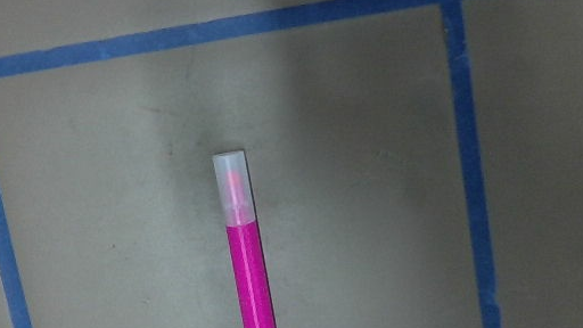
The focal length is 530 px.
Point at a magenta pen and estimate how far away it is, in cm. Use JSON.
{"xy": [230, 164], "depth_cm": 25.5}
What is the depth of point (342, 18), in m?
0.251
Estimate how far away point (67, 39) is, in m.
0.255
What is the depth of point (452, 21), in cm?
25.1
